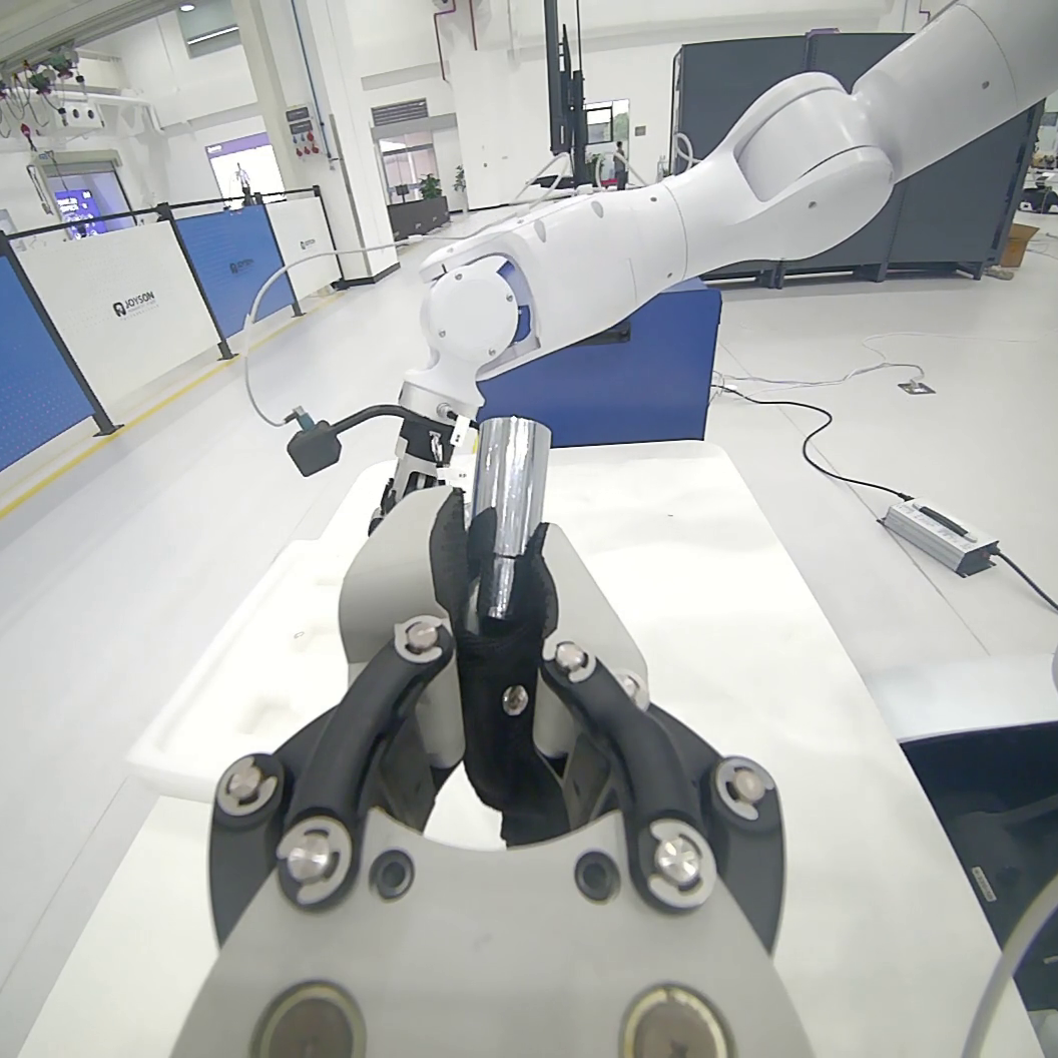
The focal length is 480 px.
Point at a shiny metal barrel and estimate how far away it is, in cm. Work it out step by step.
Location: (510, 484)
Endpoints: (495, 616), (516, 416)
Size in pixels = √((516 - 495)² + (616 - 416)²) = 201 px
True size ≈ 5.5 cm
Depth = focal length · true size / size in pixels = 480 · 5.5 / 201 = 13.1 cm
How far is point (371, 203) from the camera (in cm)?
564.9
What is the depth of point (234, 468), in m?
2.360
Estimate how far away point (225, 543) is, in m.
1.824
